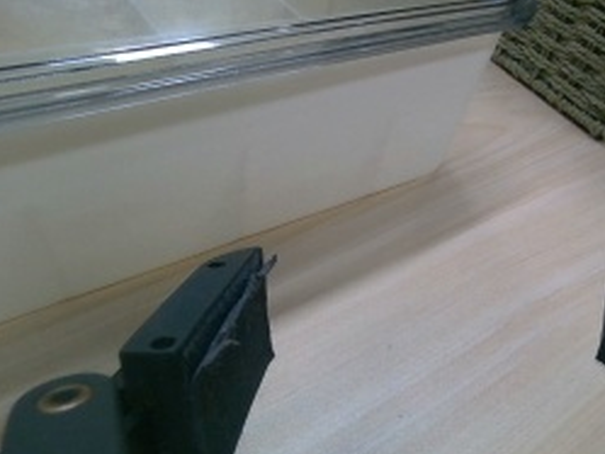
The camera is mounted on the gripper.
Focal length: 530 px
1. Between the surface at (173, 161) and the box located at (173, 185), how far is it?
0.9 cm
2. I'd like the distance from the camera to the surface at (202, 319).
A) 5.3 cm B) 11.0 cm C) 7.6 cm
C
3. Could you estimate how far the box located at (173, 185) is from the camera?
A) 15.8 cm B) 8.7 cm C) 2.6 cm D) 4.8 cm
A
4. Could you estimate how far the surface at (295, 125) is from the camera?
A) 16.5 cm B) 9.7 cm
A
